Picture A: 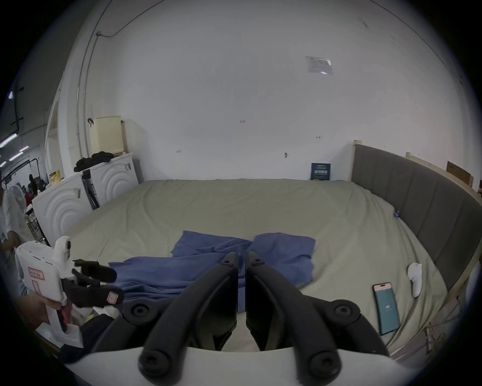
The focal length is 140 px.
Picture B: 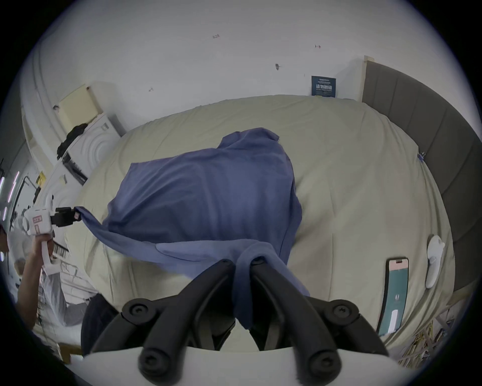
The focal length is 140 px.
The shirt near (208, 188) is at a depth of 13 inches.
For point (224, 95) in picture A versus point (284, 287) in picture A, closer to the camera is point (284, 287) in picture A.
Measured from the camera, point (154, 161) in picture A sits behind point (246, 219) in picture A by 30 inches.
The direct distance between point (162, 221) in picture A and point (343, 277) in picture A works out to 30 inches.
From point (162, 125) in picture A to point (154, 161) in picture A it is 17 inches.
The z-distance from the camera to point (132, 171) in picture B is 20 inches.
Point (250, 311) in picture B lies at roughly 3 inches from the camera.
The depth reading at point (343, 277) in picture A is 11 inches.
